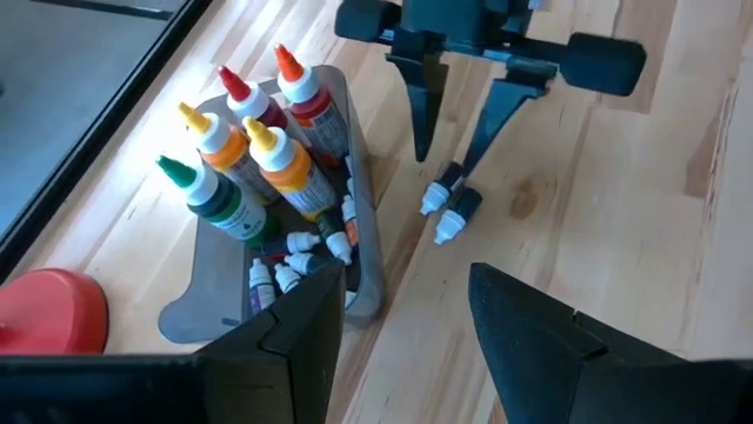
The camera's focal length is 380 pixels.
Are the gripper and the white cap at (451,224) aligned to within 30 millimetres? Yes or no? no
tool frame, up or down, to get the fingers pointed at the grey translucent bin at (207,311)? down
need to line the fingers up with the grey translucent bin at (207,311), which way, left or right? left
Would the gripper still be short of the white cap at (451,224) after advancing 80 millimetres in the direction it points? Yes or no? yes
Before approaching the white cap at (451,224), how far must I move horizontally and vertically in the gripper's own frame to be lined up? 44 millimetres right, then 50 millimetres down
